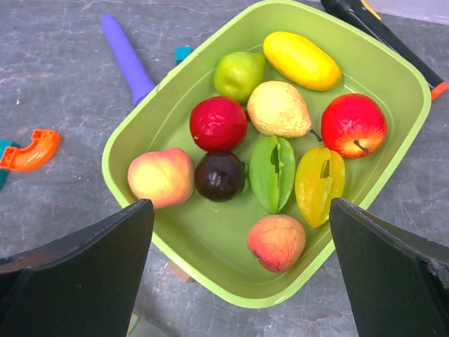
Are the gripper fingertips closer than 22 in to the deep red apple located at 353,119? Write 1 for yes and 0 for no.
1

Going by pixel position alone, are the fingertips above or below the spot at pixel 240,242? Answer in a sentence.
The fingertips appear above the spot at pixel 240,242 in the picture.

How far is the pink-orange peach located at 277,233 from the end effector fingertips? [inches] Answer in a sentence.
From the end effector fingertips to the pink-orange peach located at 277,233 it is 7.2 in.

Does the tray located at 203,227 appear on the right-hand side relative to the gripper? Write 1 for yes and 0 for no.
0

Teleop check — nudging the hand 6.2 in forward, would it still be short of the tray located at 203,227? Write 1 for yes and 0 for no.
0

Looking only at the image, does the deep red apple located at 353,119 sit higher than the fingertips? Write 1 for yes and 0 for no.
1.

